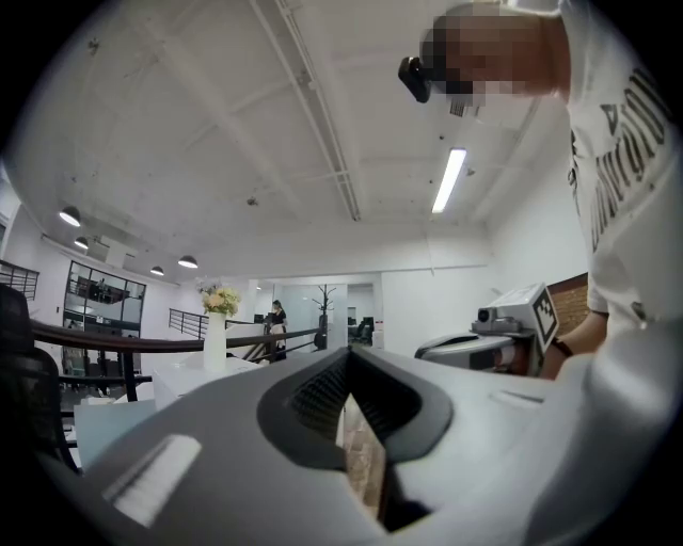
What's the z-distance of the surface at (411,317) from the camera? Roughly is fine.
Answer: 10 ft.
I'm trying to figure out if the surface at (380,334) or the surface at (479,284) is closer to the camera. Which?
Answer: The surface at (479,284).
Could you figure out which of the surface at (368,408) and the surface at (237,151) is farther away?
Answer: The surface at (237,151).
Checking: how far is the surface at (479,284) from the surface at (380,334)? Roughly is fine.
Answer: 8 ft.
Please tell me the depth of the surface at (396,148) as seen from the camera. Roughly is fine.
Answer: 6 ft.
